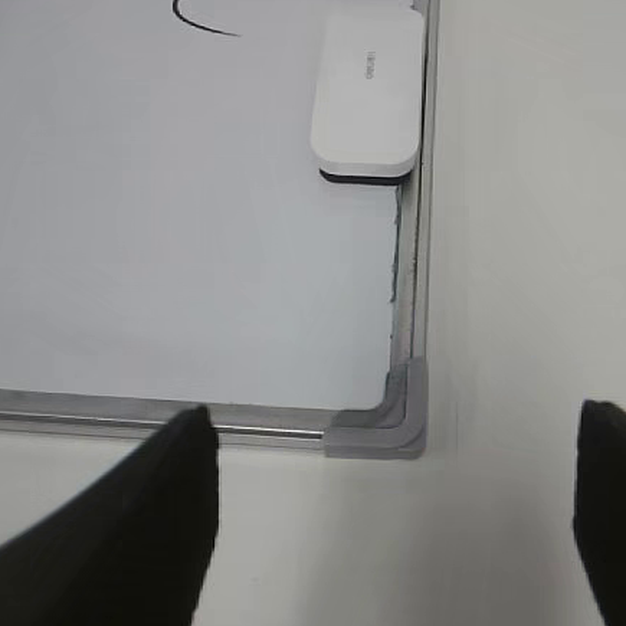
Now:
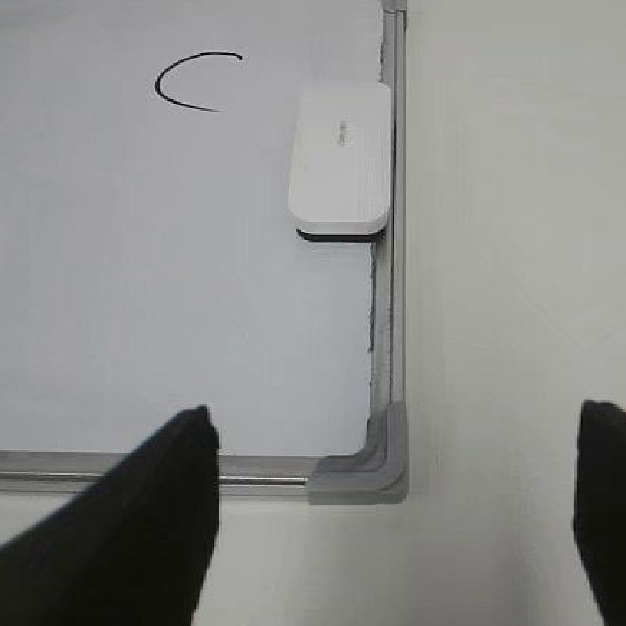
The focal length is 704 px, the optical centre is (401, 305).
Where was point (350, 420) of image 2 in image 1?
[369, 373]
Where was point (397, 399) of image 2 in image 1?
[418, 354]
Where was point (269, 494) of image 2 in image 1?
[285, 446]
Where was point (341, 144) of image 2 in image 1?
[368, 77]
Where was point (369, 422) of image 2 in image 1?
[388, 376]
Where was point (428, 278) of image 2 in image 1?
[455, 225]
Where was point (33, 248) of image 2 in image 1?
[47, 179]
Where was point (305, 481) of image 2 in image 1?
[322, 435]
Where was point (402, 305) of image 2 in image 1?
[426, 254]
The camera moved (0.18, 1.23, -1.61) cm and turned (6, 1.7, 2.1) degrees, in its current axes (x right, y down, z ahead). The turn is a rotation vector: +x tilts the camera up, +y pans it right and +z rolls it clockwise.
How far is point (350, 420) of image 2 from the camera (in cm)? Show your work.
Same point in image 1: (369, 373)
Lens distortion: small
Without the rotation = (369, 373) rotated by (-6, -1.7, -2.1) degrees = (351, 450)
Parallax in y = 450 - 420 = 30 px
Pixels from centre = 450 - 305 = 145 px
Depth = (focal length × move down - pixels from centre × move ahead) / parallax = (704 × 1.23 - 145 × (-1.61)) / 30 = (865.92 - (-233.45)) / 30 = 1099.37 / 30 = 36.6 cm
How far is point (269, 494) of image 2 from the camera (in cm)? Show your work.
Same point in image 1: (285, 446)
Lens distortion: small
Without the rotation = (285, 446) rotated by (-6, -1.7, -2.1) degrees = (267, 530)
Parallax in y = 530 - 494 = 36 px
Pixels from centre = 530 - 305 = 225 px
Depth = (focal length × move down - pixels from centre × move ahead) / parallax = (704 × 1.23 - 225 × (-1.61)) / 36 = (865.92 - (-362.25)) / 36 = 1228.17 / 36 = 34.1 cm
